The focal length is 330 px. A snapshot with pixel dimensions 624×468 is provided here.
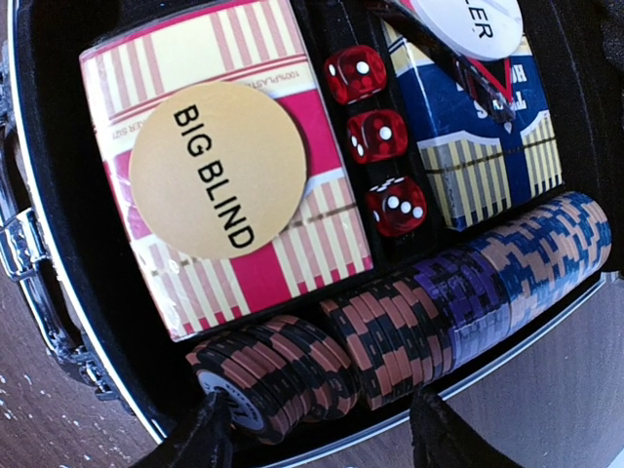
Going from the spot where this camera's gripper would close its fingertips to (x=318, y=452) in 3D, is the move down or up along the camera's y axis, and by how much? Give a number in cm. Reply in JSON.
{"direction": "down", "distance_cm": 2.1}

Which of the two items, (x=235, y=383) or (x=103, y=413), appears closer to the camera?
(x=235, y=383)

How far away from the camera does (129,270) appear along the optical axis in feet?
0.269

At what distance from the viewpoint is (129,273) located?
0.082 meters

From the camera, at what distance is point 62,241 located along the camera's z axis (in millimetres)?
65

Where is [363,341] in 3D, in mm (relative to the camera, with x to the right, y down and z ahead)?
(12, 29, 84)

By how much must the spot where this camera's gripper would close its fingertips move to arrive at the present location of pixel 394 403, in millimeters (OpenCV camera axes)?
(25, 5, 10)

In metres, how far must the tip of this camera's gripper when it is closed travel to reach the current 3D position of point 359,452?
0.076

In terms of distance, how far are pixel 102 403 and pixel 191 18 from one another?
0.491ft

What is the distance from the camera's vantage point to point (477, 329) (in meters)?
0.088

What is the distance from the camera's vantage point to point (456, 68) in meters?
0.091

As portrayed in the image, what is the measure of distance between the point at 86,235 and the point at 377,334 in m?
0.081

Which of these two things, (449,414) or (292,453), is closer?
(449,414)

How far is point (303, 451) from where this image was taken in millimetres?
95

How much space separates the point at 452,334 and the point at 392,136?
0.063 m

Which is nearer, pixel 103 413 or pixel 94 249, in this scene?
pixel 94 249

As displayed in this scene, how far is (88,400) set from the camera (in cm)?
10.6

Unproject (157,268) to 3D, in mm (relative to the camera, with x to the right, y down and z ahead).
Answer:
(-44, 10, 84)

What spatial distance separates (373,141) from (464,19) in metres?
0.050

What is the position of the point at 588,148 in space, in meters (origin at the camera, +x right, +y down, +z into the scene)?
(0.114, -0.035, 0.103)

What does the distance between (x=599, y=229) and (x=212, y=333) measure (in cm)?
14.9

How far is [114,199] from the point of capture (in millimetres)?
80

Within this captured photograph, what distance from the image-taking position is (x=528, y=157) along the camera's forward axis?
0.351 ft

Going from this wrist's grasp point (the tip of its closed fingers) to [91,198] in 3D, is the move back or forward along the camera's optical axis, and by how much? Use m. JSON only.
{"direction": "back", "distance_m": 0.018}

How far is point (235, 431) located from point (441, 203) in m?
0.107
